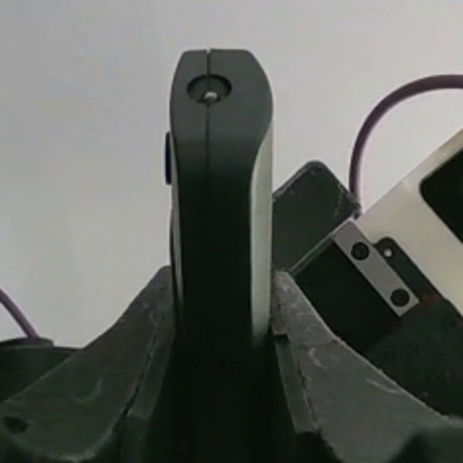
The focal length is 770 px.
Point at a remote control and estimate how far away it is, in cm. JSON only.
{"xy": [221, 296], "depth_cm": 9.6}
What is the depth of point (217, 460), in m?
0.11
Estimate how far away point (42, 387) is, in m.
0.09
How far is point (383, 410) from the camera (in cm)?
7.9
